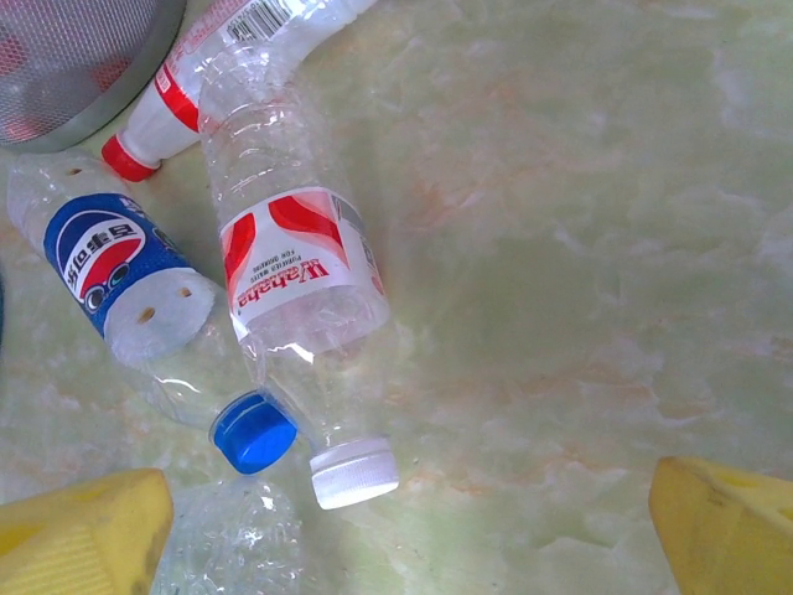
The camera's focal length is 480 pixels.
Tell me the distance from the camera to the label at x=103, y=244. Tell me briefly.

I'd estimate 23.2 cm.

So which is further, the white cap at x=356, y=471 or the red cap at x=119, y=160? Tell me briefly.

I think the red cap.

What does the bottle at x=157, y=315 measure across? Tell me briefly.

Around 5.1 cm, I'd say.

Can you tell whether the white cap at x=356, y=471 is broader than 1 cm? Reply YES or NO.

YES

